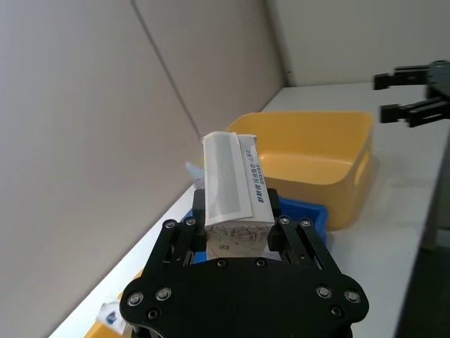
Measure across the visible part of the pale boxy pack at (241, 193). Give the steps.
True size ~ 3.4 cm
Edge pixels: (205, 195), (267, 193)
Apparent size = sqrt((267 - 205)**2 + (195 - 193)**2) = 62 px
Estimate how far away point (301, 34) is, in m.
0.797
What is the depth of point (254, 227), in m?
0.143
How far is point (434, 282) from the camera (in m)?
0.972
